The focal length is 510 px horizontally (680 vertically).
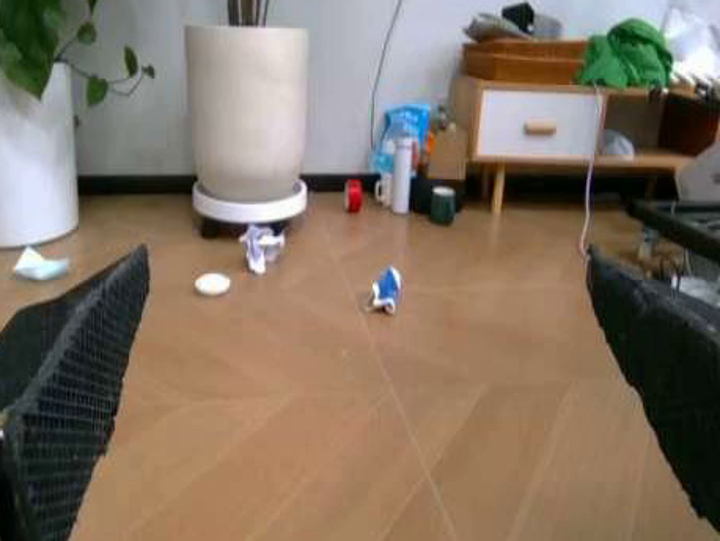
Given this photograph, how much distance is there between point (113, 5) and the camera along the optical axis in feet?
5.899

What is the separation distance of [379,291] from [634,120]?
5.198 ft

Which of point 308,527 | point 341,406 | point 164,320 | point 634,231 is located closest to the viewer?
point 308,527

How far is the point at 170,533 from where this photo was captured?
0.695 m

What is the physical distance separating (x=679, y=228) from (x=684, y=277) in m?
0.117

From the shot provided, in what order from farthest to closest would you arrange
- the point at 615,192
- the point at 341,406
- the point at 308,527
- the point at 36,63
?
1. the point at 615,192
2. the point at 36,63
3. the point at 341,406
4. the point at 308,527

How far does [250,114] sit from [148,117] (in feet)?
2.217

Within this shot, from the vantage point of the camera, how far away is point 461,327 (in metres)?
1.250

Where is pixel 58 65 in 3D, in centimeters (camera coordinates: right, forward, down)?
(-92.7, 146.3, -47.4)

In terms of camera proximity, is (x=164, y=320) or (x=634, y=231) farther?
(x=634, y=231)

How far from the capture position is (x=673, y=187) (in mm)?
2271

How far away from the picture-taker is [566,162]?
1.957m

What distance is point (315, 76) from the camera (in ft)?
6.614

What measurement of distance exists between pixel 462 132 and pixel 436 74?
12.43 inches

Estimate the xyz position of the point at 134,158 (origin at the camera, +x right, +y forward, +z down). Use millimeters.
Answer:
(-911, 1961, -340)

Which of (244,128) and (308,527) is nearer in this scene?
(308,527)

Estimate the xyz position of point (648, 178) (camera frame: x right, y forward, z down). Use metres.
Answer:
(1.251, 2.308, -0.301)

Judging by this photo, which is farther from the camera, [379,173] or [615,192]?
[615,192]

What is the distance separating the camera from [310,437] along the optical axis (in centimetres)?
88.6

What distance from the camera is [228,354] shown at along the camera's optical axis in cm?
107.3

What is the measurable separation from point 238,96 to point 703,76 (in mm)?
1848

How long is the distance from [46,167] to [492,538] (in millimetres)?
1468

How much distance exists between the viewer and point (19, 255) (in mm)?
1420
